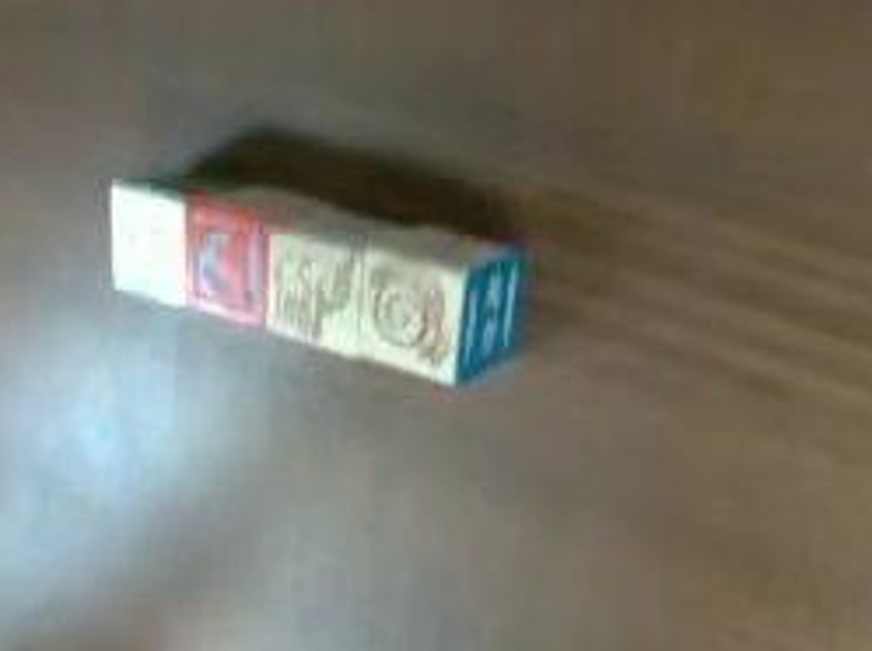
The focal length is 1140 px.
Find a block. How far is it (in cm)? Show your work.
Location: (443, 281)
Opposite edges: (363, 302), (521, 309)
Size in the image = sqrt((521 - 363)**2 + (309 - 302)**2) = 158 px
True size ~ 4.2 cm
Distance from the camera = focal length * true size / size in the image = 1140 * 4.2 / 158 = 30.3 cm
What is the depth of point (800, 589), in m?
0.291
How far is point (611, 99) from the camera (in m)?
0.275
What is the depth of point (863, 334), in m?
0.262
